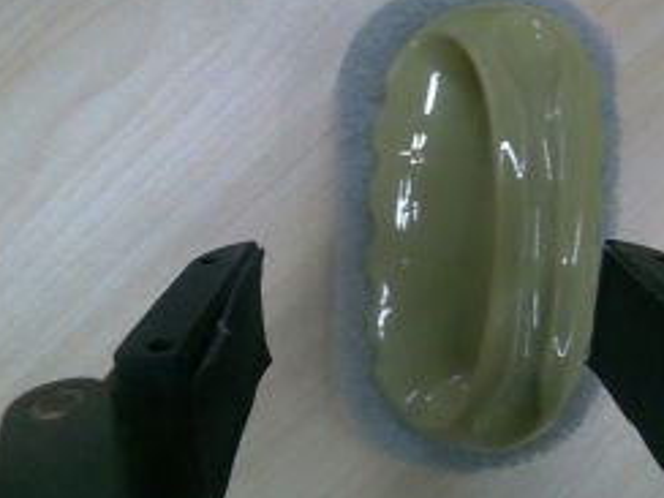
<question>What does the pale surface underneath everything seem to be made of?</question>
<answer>It looks like light wood or a wood-grain laminate.</answer>
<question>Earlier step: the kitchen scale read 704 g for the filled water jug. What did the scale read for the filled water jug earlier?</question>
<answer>The scale read 704 g for the filled water jug.</answer>
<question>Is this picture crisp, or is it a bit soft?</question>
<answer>It is a bit soft and grainy, with fine detail looking blurred.</answer>
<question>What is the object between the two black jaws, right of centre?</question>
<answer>A scrubbing sponge with a handle</answer>
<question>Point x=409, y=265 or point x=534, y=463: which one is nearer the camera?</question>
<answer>point x=409, y=265</answer>
